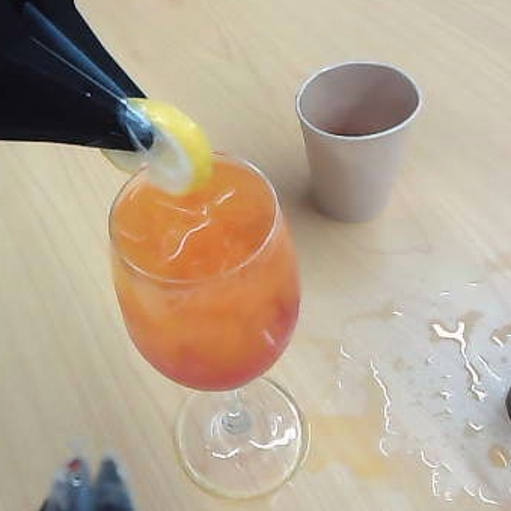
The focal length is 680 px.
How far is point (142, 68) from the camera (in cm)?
65.1
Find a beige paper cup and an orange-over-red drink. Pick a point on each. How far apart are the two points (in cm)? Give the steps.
Beige paper cup: at (356, 107), depth: about 47.5 cm
Orange-over-red drink: at (205, 273), depth: about 24.0 cm
Offset across the image: about 15.1 cm
Depth offset = 47.5 - 24.0 = 23.5 cm
Distance = sqrt(offset across the image^2 + depth offset^2) = sqrt(15.1^2 + 23.5^2) = 27.9 cm
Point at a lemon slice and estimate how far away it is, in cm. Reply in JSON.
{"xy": [175, 160], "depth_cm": 25.0}
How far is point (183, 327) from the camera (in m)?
0.249
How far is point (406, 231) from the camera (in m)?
0.477
